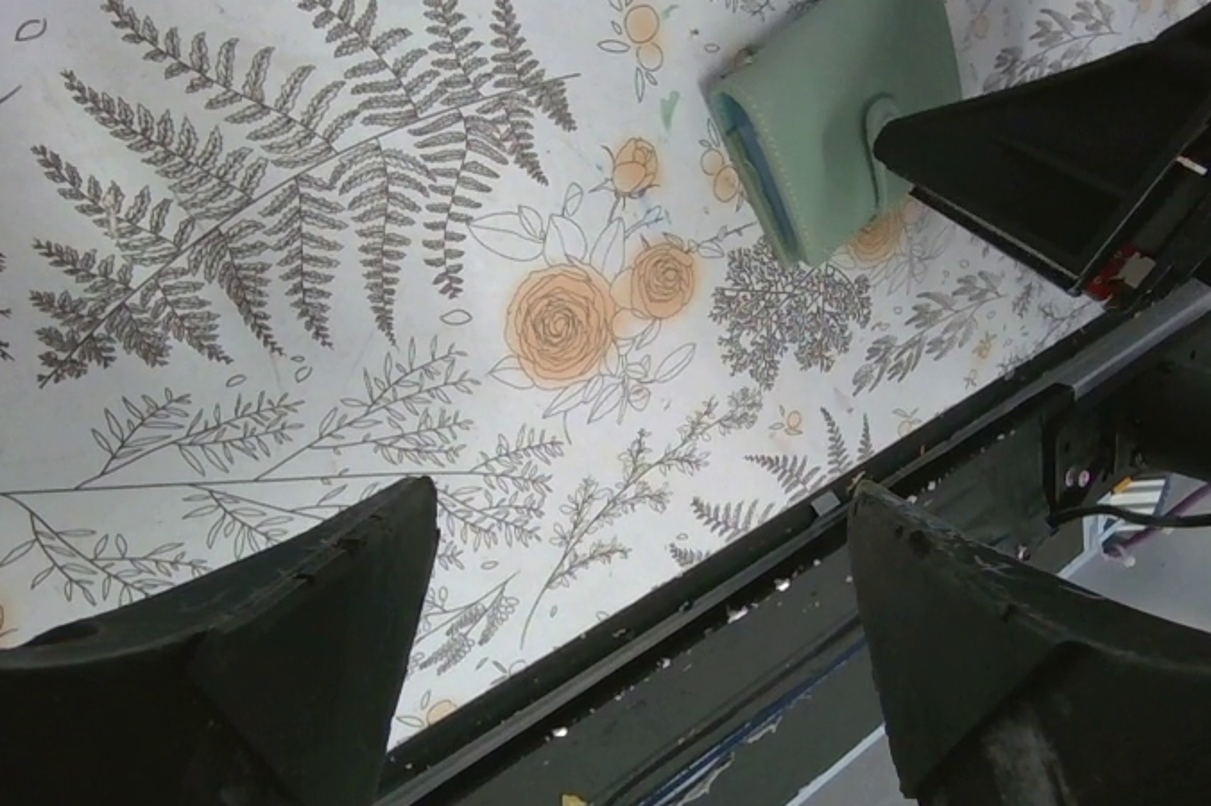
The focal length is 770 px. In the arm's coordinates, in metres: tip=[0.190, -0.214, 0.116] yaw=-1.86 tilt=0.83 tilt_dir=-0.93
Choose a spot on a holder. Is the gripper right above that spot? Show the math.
Holder: at (815, 113)
Spot straight below the gripper: (447, 391)
Error right in the image ≈ 0.130 m
Error up in the image ≈ 0.087 m
Image right, in the arm's axes = (cos(yaw), sin(yaw)) = (cos(-1.86), sin(-1.86)) = (-0.285, -0.958)
Image up, in the arm's axes = (-sin(yaw), cos(yaw)) = (0.958, -0.285)
Move = error right * image right + error up * image up = 0.130 * (-0.285, -0.958) + 0.087 * (0.958, -0.285) = (0.046, -0.149) m
Goal = tip + move = (0.190, -0.214) + (0.046, -0.149) = (0.236, -0.363) m
Distance to move = sqrt(0.046^2 + (-0.149)^2) = 0.156 m
Lined up (within 0.02 m)? 0.156 >= 0.02, so no
